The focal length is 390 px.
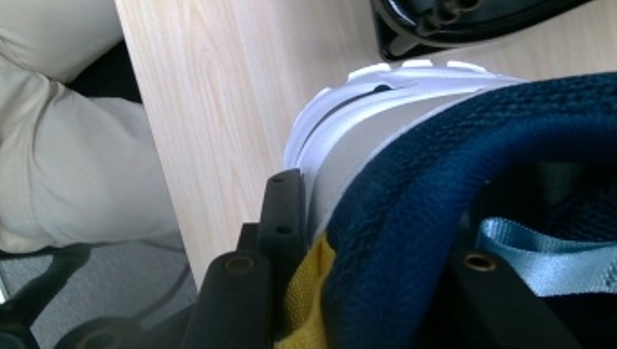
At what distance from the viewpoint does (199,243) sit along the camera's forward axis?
40.2 centimetres

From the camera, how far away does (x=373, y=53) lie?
372 mm

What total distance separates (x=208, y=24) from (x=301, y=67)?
0.096 m

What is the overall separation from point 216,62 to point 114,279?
0.939 meters

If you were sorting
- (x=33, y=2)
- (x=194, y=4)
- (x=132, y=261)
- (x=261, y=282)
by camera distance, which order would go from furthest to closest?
(x=132, y=261)
(x=33, y=2)
(x=194, y=4)
(x=261, y=282)

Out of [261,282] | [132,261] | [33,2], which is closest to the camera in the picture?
[261,282]

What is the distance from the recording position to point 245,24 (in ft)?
1.214

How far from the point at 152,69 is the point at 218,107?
7.2 centimetres

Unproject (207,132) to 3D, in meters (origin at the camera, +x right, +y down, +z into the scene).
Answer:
(-0.100, -0.041, 0.385)

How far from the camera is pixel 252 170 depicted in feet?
1.279

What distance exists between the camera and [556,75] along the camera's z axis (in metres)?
0.374

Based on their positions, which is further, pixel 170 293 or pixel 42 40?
pixel 170 293

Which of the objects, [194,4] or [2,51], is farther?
[2,51]

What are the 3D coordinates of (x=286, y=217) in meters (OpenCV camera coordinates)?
(-0.005, 0.010, 0.091)

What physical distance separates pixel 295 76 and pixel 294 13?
5.8 centimetres

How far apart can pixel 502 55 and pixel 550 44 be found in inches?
1.79

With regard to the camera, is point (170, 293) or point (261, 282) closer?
point (261, 282)

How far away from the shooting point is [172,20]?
0.370m

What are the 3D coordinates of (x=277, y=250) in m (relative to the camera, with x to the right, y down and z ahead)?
(-0.007, 0.016, 0.083)

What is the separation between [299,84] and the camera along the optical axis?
378 millimetres

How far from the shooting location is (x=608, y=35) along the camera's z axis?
36.8cm

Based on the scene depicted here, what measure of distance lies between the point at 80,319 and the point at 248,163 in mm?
1032

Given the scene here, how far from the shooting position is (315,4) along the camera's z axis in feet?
1.204
